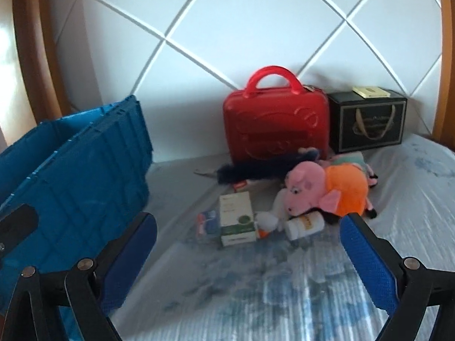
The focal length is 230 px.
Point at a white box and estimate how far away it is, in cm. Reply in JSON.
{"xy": [237, 226], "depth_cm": 47.9}
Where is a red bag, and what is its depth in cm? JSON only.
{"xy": [267, 123], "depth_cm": 61.3}
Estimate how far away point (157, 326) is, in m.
0.299
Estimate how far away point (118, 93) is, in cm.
71.5
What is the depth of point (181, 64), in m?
0.693
